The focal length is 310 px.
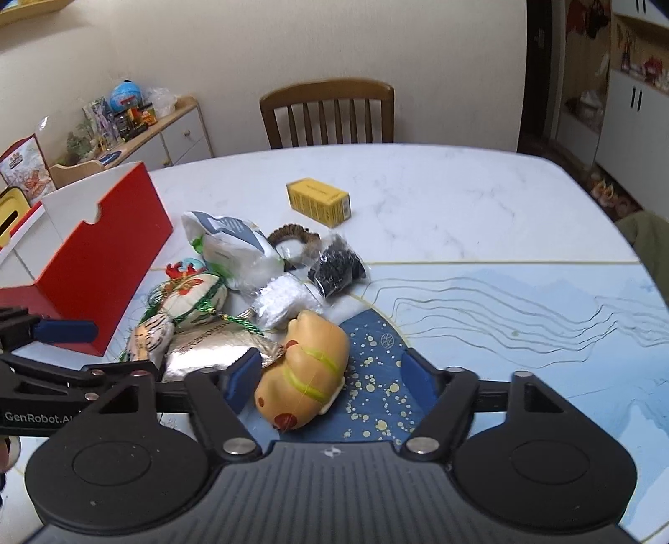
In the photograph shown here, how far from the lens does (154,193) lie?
1.098 ft

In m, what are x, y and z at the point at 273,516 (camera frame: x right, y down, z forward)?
(-0.009, 0.037, 0.038)

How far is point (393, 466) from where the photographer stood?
50 mm

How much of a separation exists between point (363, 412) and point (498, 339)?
0.12 m

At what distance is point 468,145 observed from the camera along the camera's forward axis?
3.547 ft

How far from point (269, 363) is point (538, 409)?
147 millimetres

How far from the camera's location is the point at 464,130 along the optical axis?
103.9 cm

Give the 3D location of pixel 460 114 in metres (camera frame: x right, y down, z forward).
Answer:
(0.487, -0.625, 0.994)

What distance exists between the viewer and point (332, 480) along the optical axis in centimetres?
4.7

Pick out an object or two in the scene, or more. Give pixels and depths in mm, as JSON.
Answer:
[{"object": "yellow squishy pig", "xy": [307, 376], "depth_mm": 173}, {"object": "open red box", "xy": [103, 260], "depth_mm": 256}, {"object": "marble tabletop", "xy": [439, 201], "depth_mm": 357}, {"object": "silver foil packet", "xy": [208, 348], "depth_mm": 189}, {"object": "black packet", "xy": [336, 264], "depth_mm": 260}, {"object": "yellow carton", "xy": [319, 201], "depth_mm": 325}]

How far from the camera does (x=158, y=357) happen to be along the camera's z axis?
19.0 centimetres

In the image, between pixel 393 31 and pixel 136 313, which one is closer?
pixel 136 313

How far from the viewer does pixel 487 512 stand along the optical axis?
0.04 m

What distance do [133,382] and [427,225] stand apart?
31.0 centimetres

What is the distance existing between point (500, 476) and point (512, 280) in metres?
0.26

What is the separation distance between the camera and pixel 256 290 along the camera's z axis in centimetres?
27.4

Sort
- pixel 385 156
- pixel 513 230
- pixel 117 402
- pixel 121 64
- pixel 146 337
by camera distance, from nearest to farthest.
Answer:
pixel 117 402, pixel 146 337, pixel 513 230, pixel 385 156, pixel 121 64

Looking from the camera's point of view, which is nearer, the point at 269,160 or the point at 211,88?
the point at 269,160
